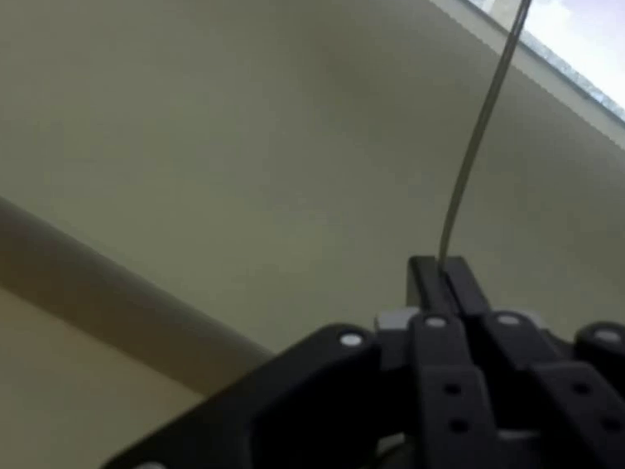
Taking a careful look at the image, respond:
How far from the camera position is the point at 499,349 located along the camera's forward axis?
11.8cm

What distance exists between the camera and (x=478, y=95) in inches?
12.13

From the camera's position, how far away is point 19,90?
0.212 m

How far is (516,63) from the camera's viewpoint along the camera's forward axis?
316 mm

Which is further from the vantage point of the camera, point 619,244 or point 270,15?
point 619,244

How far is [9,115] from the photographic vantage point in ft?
0.684

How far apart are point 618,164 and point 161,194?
25.2cm

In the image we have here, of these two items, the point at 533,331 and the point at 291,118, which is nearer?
the point at 533,331

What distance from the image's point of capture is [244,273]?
23.5 centimetres

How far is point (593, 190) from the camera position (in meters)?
0.326

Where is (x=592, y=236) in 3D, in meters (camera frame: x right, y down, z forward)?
(0.151, 0.001, 0.324)

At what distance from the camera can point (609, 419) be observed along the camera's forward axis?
0.089 m

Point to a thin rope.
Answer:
[478, 130]

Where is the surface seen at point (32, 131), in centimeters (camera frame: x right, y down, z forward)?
(-9.6, -3.5, 21.1)

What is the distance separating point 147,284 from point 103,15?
103 millimetres

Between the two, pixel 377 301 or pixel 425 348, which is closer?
pixel 425 348

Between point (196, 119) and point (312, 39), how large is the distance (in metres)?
0.067

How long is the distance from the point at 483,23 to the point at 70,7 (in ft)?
0.685
